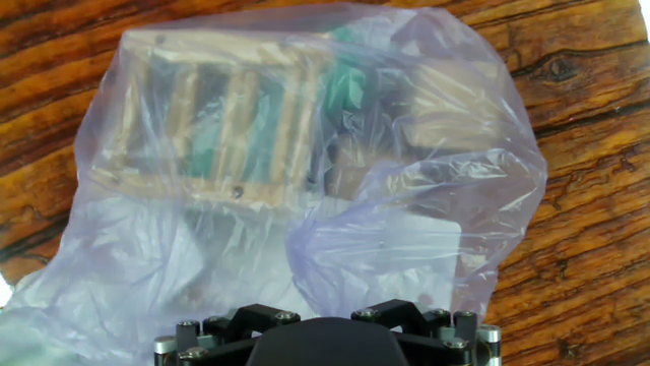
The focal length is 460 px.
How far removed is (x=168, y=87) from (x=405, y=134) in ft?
0.550

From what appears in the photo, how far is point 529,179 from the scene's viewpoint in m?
0.282

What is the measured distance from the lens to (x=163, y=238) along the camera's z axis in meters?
0.311

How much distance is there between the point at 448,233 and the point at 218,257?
15.2cm

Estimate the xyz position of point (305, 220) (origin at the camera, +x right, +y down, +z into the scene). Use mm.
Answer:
(-15, 20, 295)

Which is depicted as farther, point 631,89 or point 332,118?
point 631,89

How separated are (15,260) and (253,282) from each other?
0.216 meters

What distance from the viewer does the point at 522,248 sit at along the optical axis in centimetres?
40.2

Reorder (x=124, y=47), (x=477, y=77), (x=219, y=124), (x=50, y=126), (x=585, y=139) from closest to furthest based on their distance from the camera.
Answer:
(x=477, y=77) < (x=219, y=124) < (x=124, y=47) < (x=50, y=126) < (x=585, y=139)

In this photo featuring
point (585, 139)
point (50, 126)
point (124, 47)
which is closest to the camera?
point (124, 47)

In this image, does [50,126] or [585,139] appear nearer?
[50,126]

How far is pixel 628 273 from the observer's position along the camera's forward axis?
1.348ft

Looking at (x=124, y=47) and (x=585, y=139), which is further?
(x=585, y=139)

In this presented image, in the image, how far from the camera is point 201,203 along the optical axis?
0.301m

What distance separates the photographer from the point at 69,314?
0.315 meters

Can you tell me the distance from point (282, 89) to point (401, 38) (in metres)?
0.084

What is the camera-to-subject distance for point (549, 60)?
37.8 centimetres

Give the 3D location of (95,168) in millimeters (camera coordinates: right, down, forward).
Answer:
(-161, -15, 318)

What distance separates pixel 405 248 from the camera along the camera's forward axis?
0.287m

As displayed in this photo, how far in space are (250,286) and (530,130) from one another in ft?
0.689

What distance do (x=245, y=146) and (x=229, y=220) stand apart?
49 millimetres

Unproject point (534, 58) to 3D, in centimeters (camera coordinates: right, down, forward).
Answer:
(16.8, -10.7, 37.7)

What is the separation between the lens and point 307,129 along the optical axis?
292 millimetres
